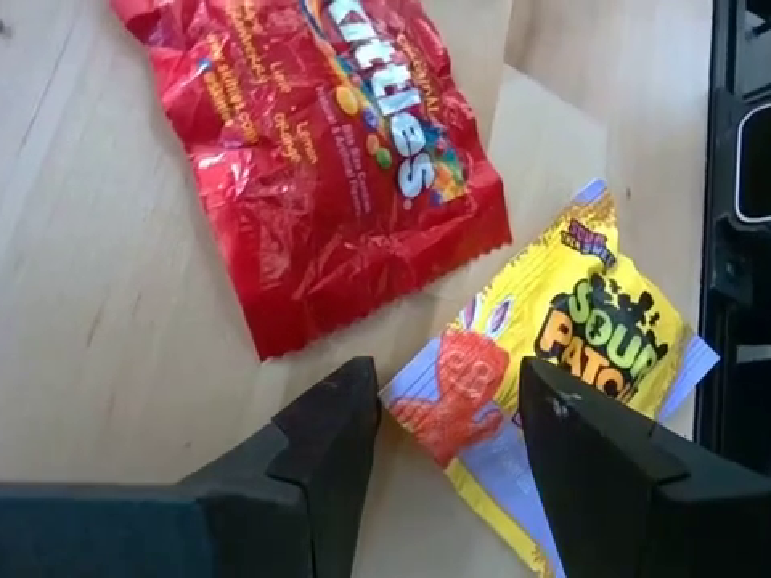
Operator: If someone who confuses left with right were asked to point at the object on the right here, which would they point at, the yellow Sour Patch packet at <571, 310> or the red packet at <322, 113>?
Robot: The red packet
Operator: If the yellow Sour Patch packet at <571, 310> and the red packet at <322, 113> swapped places, would the yellow Sour Patch packet at <571, 310> end up farther right in the picture?
Robot: No
Operator: If a banner gradually covered the image from the top down, which of the red packet at <322, 113> or the yellow Sour Patch packet at <571, 310> would be hidden first?
Robot: The red packet
